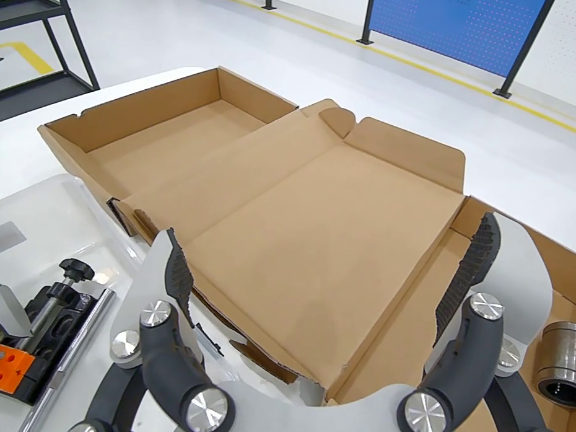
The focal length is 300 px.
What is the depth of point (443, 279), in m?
0.377
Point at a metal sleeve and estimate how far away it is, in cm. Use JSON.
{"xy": [566, 362], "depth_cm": 27.4}
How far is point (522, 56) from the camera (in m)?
2.174
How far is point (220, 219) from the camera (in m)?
0.352
